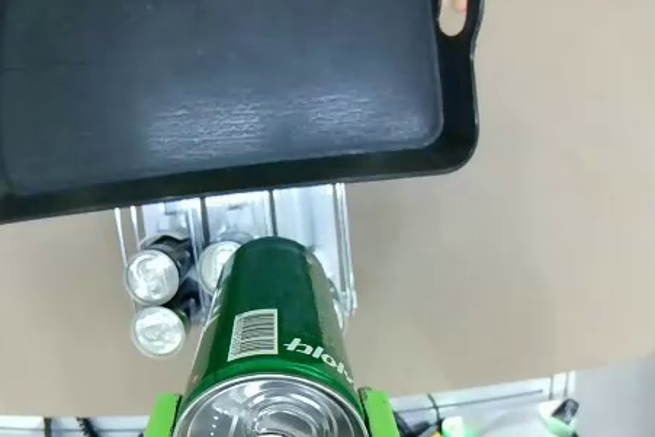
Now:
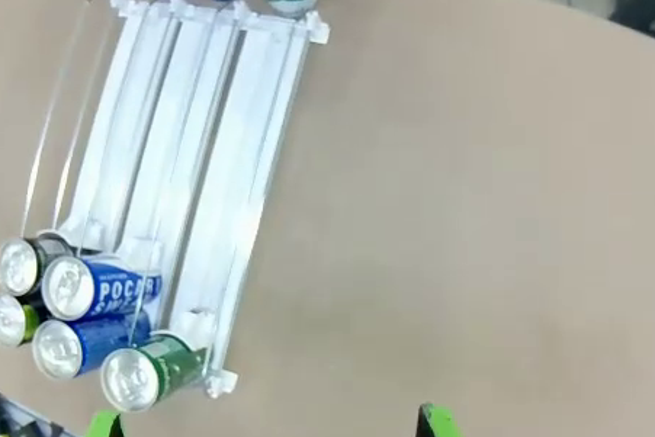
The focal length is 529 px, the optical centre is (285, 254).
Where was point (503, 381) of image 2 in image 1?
[555, 209]
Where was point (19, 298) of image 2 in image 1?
[165, 304]
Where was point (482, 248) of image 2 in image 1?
[507, 115]
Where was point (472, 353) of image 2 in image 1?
[527, 197]
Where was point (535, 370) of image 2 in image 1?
[574, 193]
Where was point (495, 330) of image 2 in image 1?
[537, 173]
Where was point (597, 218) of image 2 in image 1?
[577, 65]
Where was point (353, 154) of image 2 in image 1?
hidden
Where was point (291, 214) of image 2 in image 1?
hidden
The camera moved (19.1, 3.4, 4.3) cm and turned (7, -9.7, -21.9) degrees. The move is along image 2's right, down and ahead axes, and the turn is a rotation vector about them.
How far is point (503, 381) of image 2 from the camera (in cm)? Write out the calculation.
Match in image 1: (555, 209)
Lens distortion: too large to triangulate
Estimated depth ≈ 46.9 cm
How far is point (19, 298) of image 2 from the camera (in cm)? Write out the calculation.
Match in image 1: (165, 304)
Lens distortion: too large to triangulate
Estimated depth ≈ 44.4 cm
